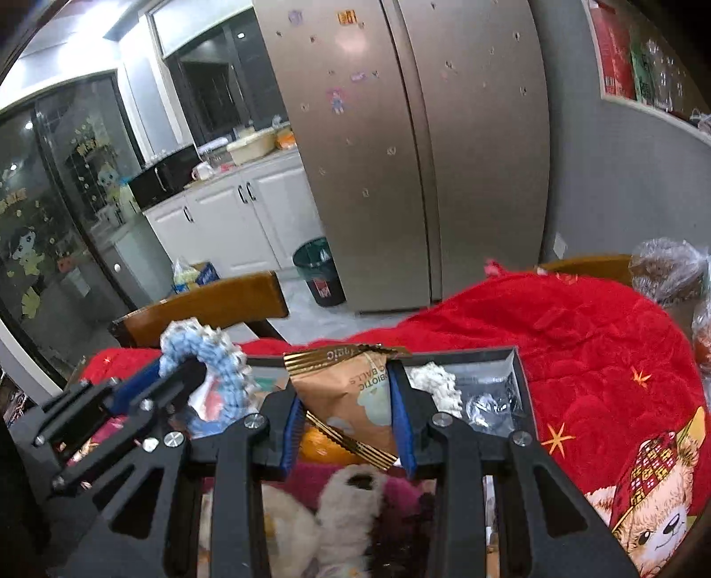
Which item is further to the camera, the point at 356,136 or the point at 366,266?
the point at 366,266

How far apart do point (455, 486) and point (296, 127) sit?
96.3cm

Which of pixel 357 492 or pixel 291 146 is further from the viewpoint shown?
pixel 291 146

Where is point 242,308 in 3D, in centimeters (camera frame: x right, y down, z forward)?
(-16.8, 1.9, 41.3)

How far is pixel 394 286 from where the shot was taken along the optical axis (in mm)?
1200

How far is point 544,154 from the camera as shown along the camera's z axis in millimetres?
681

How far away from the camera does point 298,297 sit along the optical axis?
5.307 feet

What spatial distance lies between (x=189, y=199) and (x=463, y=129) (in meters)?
1.514

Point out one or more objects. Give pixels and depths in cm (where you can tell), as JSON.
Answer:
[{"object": "box", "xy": [520, 369], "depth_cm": 16.1}, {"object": "red blanket", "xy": [600, 338]}, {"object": "clear plastic wrapper", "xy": [489, 407]}, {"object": "brown snack packet", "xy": [346, 391], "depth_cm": 9.3}]

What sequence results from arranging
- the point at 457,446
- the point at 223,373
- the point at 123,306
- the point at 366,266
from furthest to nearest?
the point at 123,306
the point at 366,266
the point at 223,373
the point at 457,446

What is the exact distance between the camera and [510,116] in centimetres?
62.9

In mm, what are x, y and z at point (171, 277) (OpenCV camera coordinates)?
(-1443, -158, 1885)

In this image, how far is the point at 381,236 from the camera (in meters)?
1.035

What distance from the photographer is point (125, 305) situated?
1415mm

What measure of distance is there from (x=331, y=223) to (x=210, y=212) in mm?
918

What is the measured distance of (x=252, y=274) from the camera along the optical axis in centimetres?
38.2

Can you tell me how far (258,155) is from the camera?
130.3 centimetres

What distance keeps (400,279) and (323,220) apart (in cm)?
41.6
